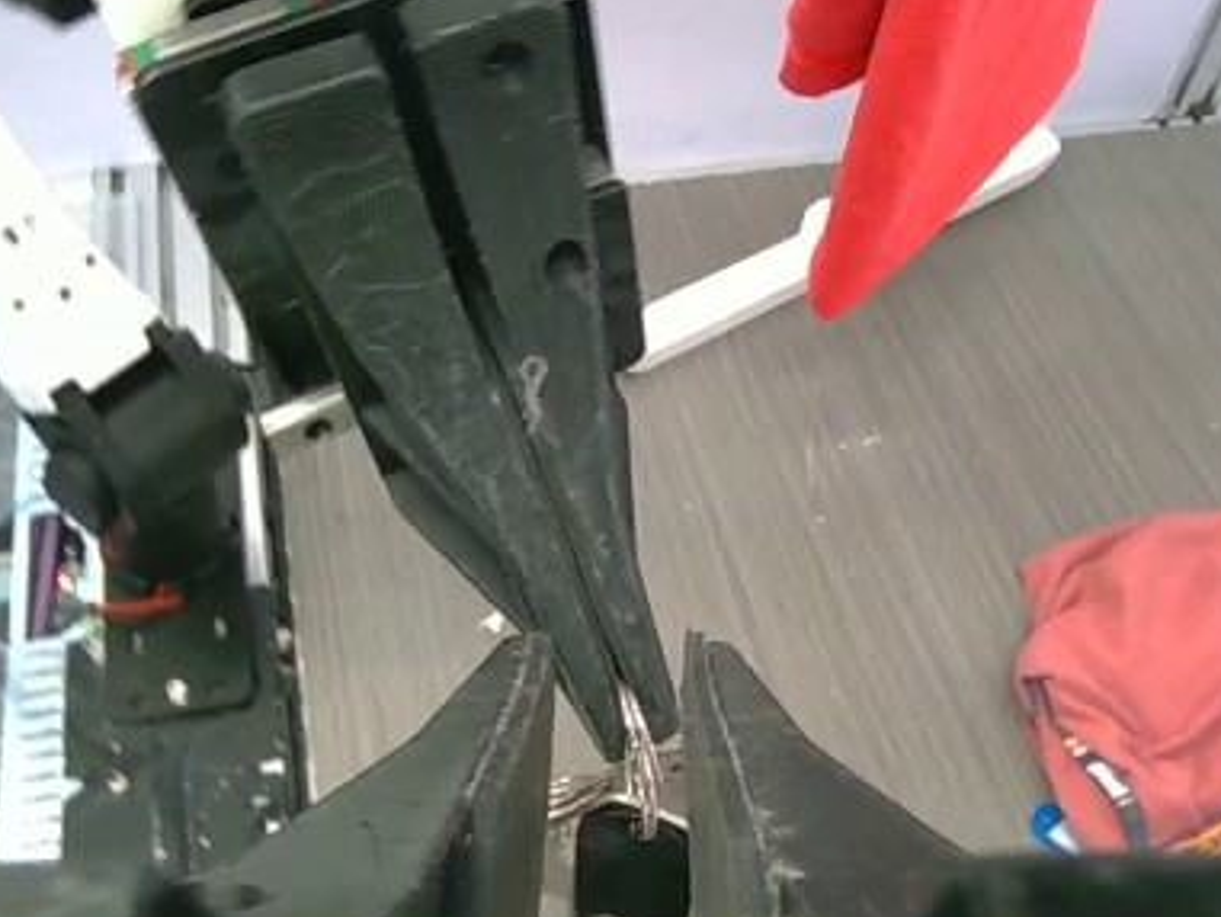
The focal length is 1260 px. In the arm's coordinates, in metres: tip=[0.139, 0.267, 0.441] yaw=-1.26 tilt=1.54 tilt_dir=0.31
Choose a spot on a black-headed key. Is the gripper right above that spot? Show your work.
Black-headed key: pixel (632, 883)
Going straight down, the gripper lands at: (587, 911)
Offset right in the image ≈ 0.008 m
Offset up in the image ≈ 0.004 m
Image right, in the arm's axes = (cos(yaw), sin(yaw)) = (cos(-1.26), sin(-1.26)) = (0.306, -0.952)
Image up, in the arm's axes = (-sin(yaw), cos(yaw)) = (0.952, 0.306)
Move = offset right × image right + offset up × image up = 0.008 × (0.306, -0.952) + 0.004 × (0.952, 0.306) = (0.006, -0.006) m
New position = tip + move = (0.139, 0.267) + (0.006, -0.006) = (0.145, 0.261) m
Distance to move = √(0.006² + (-0.006)²) = 0.008 m
Lined up (within 0.02 m)? 0.008 < 0.02, so yes
